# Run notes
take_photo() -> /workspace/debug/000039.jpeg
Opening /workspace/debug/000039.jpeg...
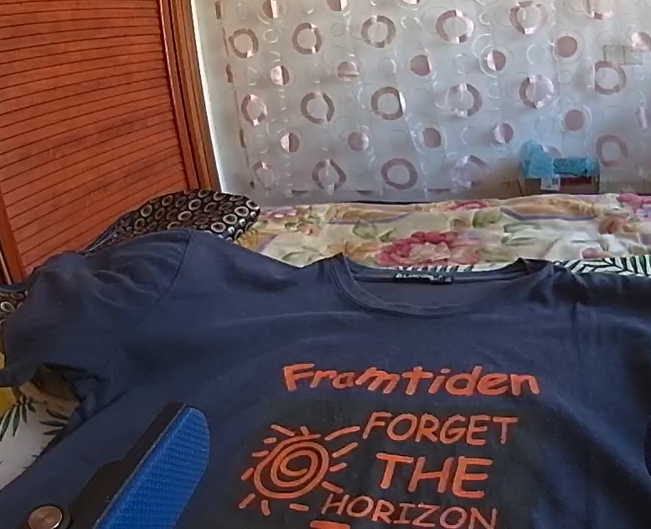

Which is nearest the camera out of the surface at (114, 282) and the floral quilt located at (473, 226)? surface at (114, 282)
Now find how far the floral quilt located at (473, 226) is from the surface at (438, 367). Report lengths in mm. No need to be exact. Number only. 985
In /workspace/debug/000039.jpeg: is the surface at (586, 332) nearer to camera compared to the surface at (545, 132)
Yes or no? Yes
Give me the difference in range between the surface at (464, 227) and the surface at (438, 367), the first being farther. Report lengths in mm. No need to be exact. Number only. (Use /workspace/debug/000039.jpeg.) 934
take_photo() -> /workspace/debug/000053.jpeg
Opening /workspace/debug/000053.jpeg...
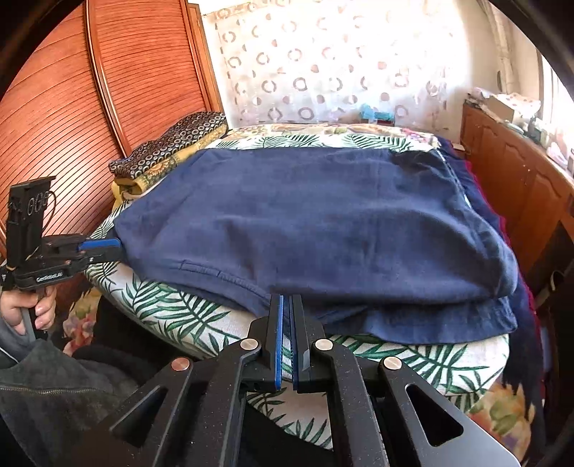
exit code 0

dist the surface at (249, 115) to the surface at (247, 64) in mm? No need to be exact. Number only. 567
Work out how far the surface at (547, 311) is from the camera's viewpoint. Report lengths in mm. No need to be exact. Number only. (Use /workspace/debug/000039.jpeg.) 393
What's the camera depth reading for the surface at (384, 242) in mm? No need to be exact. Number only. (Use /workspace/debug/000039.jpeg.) 1286
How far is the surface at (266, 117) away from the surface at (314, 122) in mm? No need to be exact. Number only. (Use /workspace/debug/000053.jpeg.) 491
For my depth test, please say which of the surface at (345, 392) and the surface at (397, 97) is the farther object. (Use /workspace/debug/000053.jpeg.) surface at (397, 97)
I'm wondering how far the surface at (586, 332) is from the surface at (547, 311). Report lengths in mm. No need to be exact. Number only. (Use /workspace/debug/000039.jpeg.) 45
